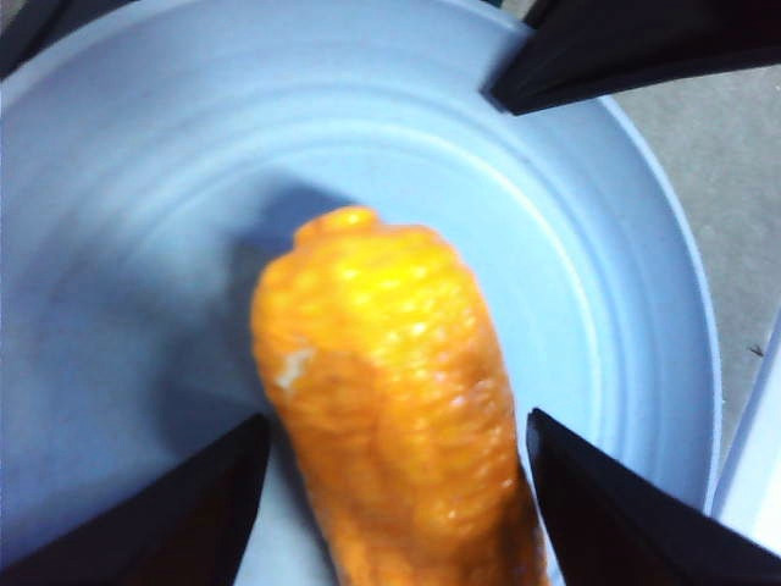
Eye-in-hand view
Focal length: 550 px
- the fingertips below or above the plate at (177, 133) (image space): below
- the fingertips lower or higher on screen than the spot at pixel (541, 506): higher
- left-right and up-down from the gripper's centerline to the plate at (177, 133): left 5 centimeters, up 6 centimeters
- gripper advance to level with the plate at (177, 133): 2 centimeters
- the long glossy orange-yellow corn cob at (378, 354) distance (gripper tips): 3 centimeters
